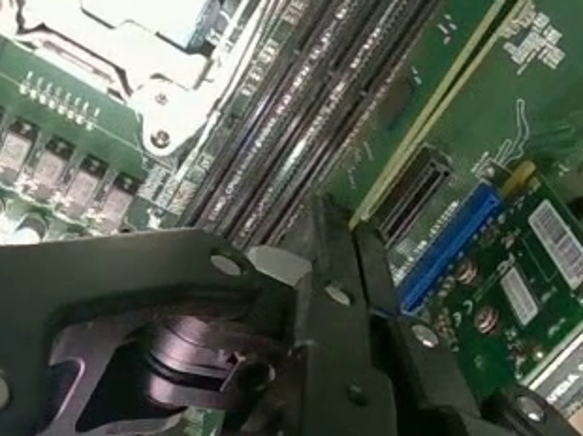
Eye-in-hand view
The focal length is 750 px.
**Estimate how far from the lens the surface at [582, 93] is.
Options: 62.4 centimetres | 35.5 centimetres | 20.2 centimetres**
20.2 centimetres

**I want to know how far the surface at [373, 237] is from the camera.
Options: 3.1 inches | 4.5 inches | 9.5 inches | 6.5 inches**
6.5 inches

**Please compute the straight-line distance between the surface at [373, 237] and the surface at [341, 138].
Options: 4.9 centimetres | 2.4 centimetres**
4.9 centimetres

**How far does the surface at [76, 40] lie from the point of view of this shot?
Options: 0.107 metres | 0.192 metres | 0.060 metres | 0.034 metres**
0.192 metres

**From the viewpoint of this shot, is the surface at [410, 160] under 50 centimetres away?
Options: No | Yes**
Yes

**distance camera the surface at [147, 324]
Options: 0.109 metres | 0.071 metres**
0.109 metres

